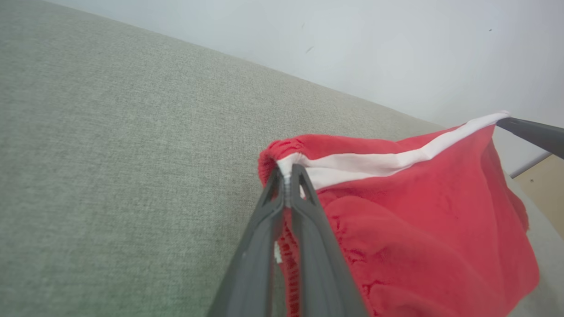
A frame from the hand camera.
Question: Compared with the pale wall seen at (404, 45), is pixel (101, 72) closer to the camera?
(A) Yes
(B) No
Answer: (A) Yes

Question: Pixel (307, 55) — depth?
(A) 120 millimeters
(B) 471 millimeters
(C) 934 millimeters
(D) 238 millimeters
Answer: (B) 471 millimeters

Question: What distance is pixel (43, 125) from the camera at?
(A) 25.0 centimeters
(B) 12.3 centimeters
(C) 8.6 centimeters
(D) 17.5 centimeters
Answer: (B) 12.3 centimeters

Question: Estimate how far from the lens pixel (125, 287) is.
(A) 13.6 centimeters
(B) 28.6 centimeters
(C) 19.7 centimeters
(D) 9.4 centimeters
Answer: (D) 9.4 centimeters

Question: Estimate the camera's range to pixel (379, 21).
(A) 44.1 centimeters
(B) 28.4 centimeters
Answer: (A) 44.1 centimeters

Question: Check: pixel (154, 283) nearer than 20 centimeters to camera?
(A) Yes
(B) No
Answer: (A) Yes

